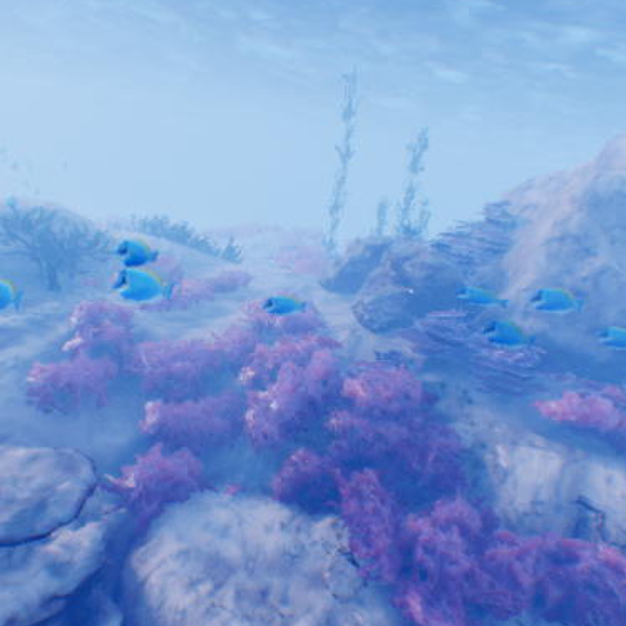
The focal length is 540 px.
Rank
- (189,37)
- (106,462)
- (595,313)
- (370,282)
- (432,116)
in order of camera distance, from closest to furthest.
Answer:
(106,462) < (595,313) < (370,282) < (189,37) < (432,116)

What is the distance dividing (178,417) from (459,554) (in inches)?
201

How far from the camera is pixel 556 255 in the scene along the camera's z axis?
12.7 metres

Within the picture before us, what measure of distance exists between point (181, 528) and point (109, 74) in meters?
49.3

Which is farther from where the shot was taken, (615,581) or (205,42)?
(205,42)

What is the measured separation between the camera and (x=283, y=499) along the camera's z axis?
29.1 ft

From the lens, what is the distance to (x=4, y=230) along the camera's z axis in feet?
45.2

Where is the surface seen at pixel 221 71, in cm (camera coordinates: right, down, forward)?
(-691, -1787, 3914)

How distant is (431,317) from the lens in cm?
1118

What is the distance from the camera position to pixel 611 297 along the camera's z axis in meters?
12.0

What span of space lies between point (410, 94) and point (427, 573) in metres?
36.1

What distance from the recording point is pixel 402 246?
1337cm

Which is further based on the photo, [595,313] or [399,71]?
[399,71]

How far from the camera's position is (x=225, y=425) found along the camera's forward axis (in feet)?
32.6

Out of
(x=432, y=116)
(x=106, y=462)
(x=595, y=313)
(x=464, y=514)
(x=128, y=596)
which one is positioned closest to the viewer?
(x=128, y=596)

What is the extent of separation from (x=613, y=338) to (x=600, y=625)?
3.99m

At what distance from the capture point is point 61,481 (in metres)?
6.20

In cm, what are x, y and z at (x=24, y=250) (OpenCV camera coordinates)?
(-762, -165, 1345)

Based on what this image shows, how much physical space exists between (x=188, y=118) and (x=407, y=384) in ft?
232

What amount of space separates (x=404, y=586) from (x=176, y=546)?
3.25 meters

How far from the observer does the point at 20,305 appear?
11296 mm

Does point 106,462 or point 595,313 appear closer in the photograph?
point 106,462

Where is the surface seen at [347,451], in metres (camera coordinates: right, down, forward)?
(0.55, 2.40, 9.37)
